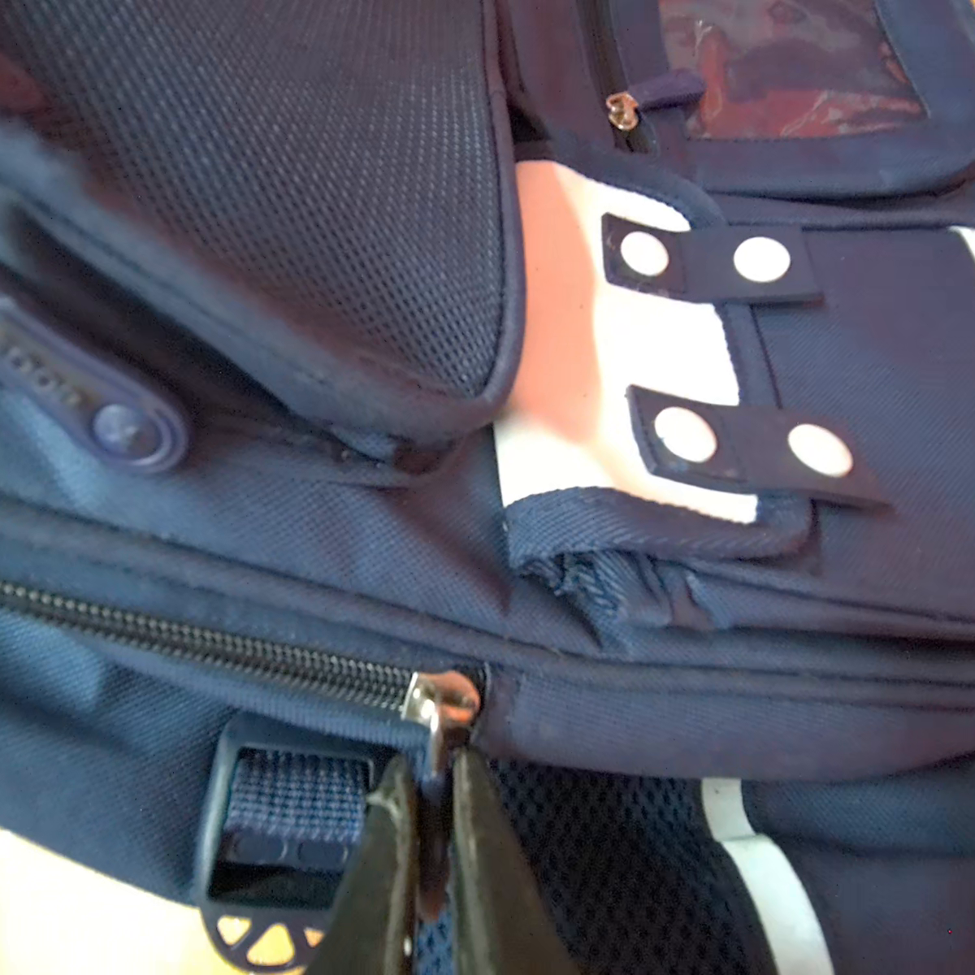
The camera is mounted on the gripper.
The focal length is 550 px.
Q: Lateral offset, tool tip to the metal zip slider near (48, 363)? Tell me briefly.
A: 0.041 m to the left, roughly.
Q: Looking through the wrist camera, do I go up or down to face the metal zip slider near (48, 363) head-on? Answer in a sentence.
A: Go up to aim at the metal zip slider near (48, 363).
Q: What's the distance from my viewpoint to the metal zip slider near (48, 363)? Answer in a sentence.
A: The depth is 0.059 m.
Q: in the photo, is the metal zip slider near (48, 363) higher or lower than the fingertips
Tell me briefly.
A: The metal zip slider near (48, 363) is higher in the photo.
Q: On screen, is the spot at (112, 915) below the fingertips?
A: Yes.
